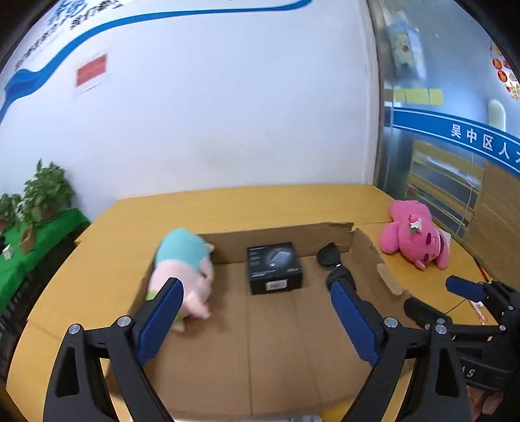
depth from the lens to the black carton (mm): 366
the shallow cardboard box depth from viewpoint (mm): 254
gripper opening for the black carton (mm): 97
